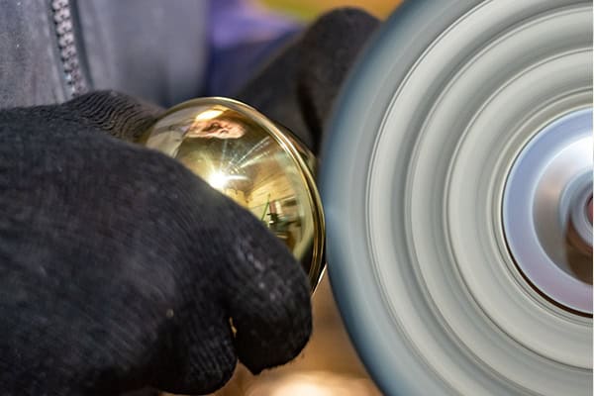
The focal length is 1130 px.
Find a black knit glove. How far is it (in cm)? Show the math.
Location: (311, 73)
Edge pixels: (273, 119), (360, 10)
Span in the image = sqrt((360 - 273)^2 + (119 - 10)^2) = 139 px
Physical span: about 5.8 cm
Depth = focal length * physical span / span in the image = 1130 * 5.8 / 139 = 47.2 cm
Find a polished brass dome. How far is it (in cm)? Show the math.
Location: (248, 167)
Edge pixels: (175, 106), (324, 235)
Span in the image = sqrt((324 - 175)^2 + (235 - 106)^2) = 197 px
Physical span: about 5.7 cm
Depth = focal length * physical span / span in the image = 1130 * 5.7 / 197 = 32.7 cm
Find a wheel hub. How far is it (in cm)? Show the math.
Location: (554, 212)
Edge pixels: (552, 301), (554, 121)
Span in the image = sqrt((554 - 552)^2 + (301 - 121)^2) = 180 px
Physical span: about 5.1 cm
Depth = focal length * physical span / span in the image = 1130 * 5.1 / 180 = 32.0 cm
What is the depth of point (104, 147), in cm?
30.2
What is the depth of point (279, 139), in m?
0.33
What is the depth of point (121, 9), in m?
0.50
